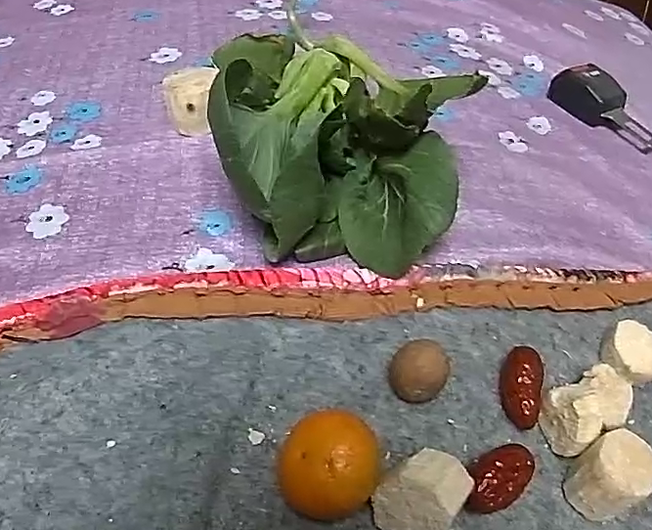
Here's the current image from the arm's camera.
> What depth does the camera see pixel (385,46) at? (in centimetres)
43.1 centimetres
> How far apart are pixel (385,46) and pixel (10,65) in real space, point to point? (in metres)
0.279 metres
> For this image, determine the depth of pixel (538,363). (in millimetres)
215 millimetres
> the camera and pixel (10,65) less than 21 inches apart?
yes
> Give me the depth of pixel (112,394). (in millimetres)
198 millimetres
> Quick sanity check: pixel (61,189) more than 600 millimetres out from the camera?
no
